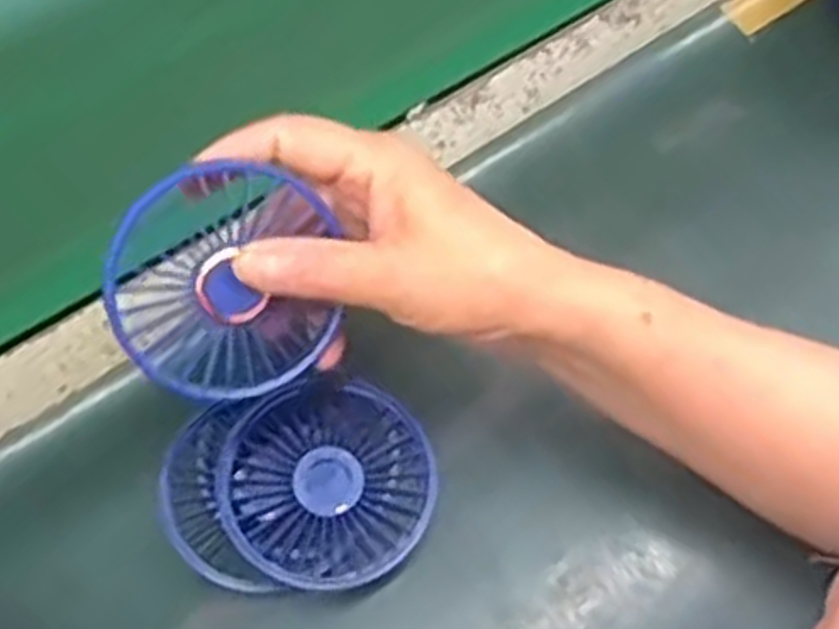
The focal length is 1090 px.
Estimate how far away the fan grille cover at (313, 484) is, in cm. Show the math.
Opposite edges: (215, 484), (437, 484)
Actual size ≈ 9.5 cm
Size in the image = 437 − 215 = 222 px
Distance from the camera = focal length × actual size / size in the image = 1090 × 9.5 / 222 = 46.6 cm
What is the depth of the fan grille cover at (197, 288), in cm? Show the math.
Opposite edges: (105, 311), (342, 311)
Actual size ≈ 8.6 cm
Size in the image = 342 − 105 = 237 px
Distance from the camera = focal length × actual size / size in the image = 1090 × 8.6 / 237 = 39.6 cm
